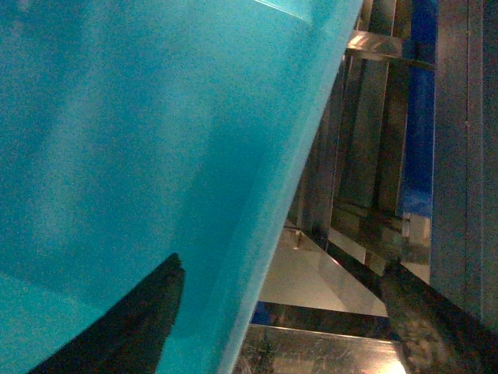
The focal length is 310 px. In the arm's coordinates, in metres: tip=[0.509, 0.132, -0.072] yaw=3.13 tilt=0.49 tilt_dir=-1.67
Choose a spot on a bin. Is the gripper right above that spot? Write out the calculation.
Bin: at (156, 117)
Where the gripper would land: (266, 228)
Offset right in the image ≈ -0.062 m
Offset up in the image ≈ 0.060 m
Image right, in the arm's axes = (cos(yaw), sin(yaw)) = (cos(3.13), sin(3.13)) = (-1.000, 0.012)
Image up, in the arm's axes = (-sin(yaw), cos(yaw)) = (-0.012, -1.000)
Move = offset right * image right + offset up * image up = -0.062 * (-1.000, 0.012) + 0.060 * (-0.012, -1.000) = (0.061, -0.061) m
Goal = tip + move = (0.509, 0.132) + (0.061, -0.061) = (0.570, 0.071) m
Distance to move = sqrt(0.061^2 + (-0.061)^2) = 0.086 m
Lined up (within 0.02 m)? 0.086 >= 0.02, so no
